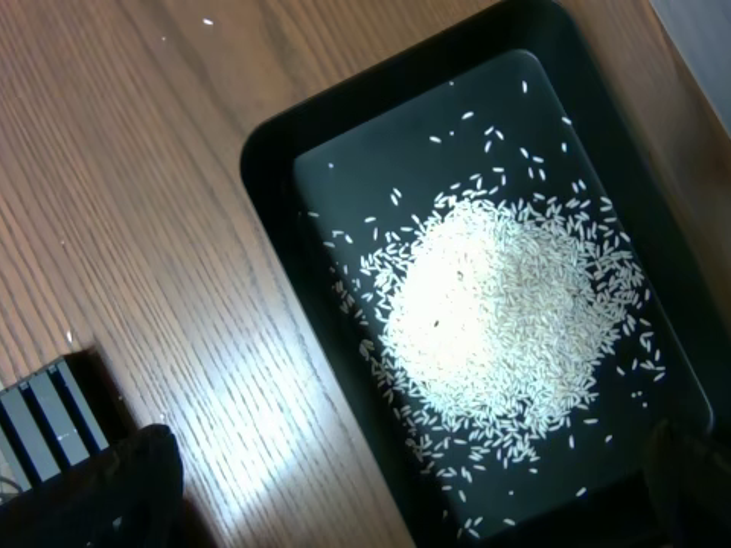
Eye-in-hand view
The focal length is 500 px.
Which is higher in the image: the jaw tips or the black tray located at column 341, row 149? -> the black tray located at column 341, row 149
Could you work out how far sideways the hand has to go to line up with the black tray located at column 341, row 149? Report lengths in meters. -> left by 0.039 m
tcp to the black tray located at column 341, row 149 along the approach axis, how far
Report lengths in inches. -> ~8.6 in
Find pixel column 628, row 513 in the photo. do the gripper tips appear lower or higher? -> higher
